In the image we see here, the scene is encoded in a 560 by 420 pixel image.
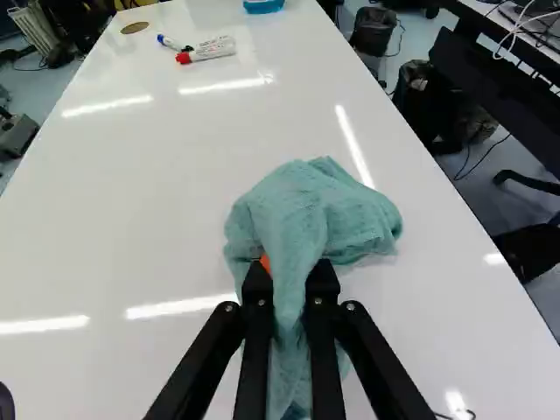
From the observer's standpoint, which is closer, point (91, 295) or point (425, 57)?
point (91, 295)

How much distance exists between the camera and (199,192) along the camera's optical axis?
0.850ft

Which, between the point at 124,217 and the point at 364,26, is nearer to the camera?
the point at 124,217

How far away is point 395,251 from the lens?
210 mm

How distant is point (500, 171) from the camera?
114.3cm

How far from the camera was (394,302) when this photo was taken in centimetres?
18.7

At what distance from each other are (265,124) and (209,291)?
0.812 feet

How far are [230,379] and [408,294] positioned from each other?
6.61 inches

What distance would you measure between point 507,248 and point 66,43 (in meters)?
4.446

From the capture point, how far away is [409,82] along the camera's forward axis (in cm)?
102.1

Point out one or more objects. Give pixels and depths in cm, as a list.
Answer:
- red-capped marker (206, 52): 42.0 cm
- green towel (301, 219): 15.1 cm
- blue-capped marker (171, 42): 46.2 cm

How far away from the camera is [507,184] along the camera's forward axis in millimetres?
1168

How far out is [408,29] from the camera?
2.189 meters

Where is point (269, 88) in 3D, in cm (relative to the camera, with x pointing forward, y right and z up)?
(36.5, -3.2, 22.8)

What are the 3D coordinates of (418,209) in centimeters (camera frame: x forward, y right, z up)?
(23.3, 14.6, 1.0)

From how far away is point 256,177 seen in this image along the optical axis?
10.53 inches

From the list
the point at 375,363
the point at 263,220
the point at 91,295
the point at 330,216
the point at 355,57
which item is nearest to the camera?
the point at 375,363

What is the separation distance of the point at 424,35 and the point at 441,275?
3.021 meters
